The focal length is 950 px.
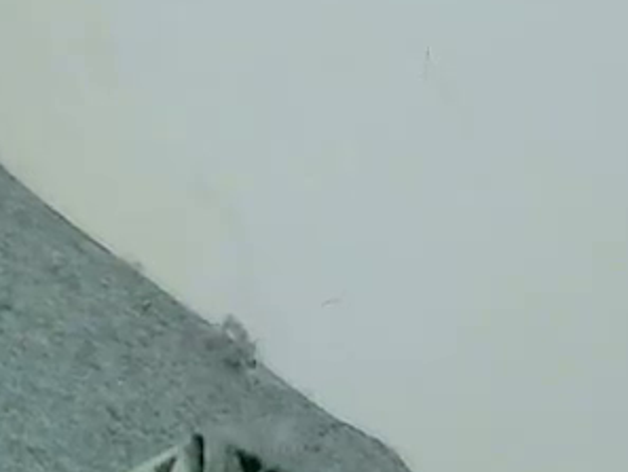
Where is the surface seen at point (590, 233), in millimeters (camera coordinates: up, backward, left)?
(1, -468, -135)

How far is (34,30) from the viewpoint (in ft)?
1.865

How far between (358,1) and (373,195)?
9.8cm

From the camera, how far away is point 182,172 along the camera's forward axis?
54.2 centimetres

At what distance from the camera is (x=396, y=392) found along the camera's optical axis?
510 millimetres

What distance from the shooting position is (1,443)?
0.329 metres

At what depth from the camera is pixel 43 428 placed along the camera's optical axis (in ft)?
1.138

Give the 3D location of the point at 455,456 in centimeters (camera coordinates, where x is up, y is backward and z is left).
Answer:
(-11.8, -50.3, -7.6)

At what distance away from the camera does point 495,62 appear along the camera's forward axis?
0.477 metres

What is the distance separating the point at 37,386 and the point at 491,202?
0.785ft

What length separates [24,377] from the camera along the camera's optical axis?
0.368m

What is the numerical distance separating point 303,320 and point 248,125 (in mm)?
110

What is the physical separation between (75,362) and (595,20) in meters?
0.286

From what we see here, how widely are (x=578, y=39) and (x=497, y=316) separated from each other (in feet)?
0.455

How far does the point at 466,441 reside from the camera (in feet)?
1.641

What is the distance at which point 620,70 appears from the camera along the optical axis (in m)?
0.460

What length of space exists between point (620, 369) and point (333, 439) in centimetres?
14.6

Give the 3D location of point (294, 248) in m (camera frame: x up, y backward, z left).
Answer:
(-0.007, -0.520, 0.010)
